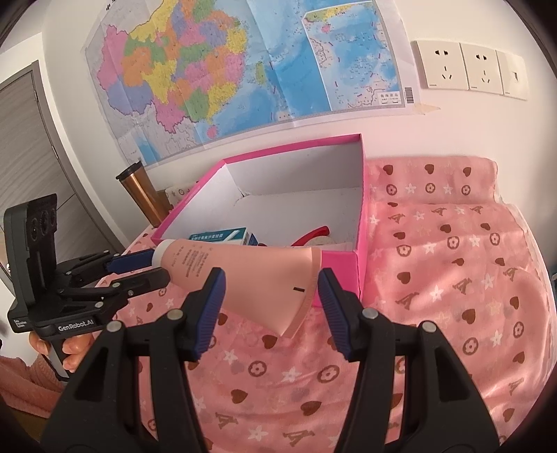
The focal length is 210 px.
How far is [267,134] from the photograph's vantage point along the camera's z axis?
41.3 cm

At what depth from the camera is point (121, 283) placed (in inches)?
5.28

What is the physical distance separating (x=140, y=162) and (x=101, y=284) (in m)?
0.35

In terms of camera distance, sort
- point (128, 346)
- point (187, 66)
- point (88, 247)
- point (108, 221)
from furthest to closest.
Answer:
point (108, 221) > point (88, 247) > point (187, 66) > point (128, 346)

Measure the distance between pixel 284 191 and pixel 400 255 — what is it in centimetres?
27.2

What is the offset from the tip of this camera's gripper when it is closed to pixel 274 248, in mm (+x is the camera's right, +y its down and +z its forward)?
(2, -17, 9)

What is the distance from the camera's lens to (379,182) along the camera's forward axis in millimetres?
344

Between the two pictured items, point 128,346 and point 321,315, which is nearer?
point 128,346

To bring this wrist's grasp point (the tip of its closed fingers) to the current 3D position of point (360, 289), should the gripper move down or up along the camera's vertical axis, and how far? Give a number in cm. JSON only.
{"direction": "down", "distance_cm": 3.2}

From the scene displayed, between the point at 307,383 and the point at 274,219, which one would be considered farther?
the point at 274,219

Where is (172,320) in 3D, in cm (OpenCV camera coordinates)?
(-3.8, 3.9, 6.9)

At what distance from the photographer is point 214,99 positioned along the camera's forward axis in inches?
15.70

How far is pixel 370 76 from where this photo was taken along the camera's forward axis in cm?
26.1

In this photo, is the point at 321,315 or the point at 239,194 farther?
the point at 239,194

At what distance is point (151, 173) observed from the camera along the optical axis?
2.197 feet

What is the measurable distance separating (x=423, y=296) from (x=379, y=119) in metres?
0.28

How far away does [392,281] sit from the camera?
0.22m

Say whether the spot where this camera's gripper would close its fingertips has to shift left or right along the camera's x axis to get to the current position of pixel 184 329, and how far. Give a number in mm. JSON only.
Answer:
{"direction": "left", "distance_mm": 34}

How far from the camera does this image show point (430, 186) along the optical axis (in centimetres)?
29.8

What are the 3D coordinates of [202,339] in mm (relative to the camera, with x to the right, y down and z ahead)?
(-26, 45, 68)

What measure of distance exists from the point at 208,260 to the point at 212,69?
39.9 cm

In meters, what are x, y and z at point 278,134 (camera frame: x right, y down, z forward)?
(0.017, -0.167, 0.404)

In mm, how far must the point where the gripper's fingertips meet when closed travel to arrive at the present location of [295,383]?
137

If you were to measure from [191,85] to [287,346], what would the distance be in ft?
1.70

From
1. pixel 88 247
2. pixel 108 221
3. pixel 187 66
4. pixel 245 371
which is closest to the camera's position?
pixel 245 371

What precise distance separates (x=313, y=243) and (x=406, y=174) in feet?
0.68

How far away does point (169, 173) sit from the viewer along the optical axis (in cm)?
62.5
